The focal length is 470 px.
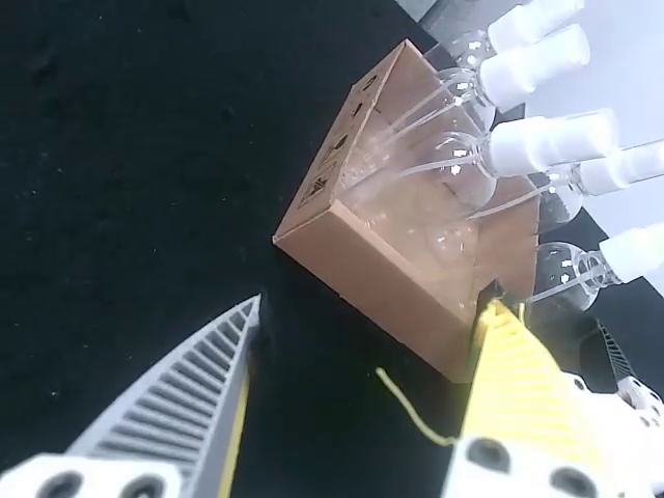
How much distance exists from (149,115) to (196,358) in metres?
0.168

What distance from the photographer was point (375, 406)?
0.832 feet

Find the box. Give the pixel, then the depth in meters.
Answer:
[383, 280], 0.236 meters

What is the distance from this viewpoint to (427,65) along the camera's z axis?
0.307 m

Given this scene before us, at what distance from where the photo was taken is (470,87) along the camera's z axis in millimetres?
241

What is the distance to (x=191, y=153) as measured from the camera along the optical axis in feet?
0.794

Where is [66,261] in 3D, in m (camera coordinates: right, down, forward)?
(-0.101, 0.008, 0.189)

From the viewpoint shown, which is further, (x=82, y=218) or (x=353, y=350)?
(x=353, y=350)

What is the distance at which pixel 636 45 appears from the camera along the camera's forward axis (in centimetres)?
58.0

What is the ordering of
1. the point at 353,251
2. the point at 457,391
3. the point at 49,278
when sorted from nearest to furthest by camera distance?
the point at 49,278 < the point at 353,251 < the point at 457,391

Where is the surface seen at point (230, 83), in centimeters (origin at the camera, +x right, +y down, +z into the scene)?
(-5.2, -9.3, 27.5)

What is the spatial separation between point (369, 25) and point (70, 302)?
1.066 feet

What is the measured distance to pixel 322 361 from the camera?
0.244 meters

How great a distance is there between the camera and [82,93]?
218 millimetres

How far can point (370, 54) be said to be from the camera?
0.378 meters

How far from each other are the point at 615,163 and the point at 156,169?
243mm

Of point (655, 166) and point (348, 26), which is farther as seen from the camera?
point (348, 26)

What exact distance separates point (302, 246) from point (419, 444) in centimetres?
12.9
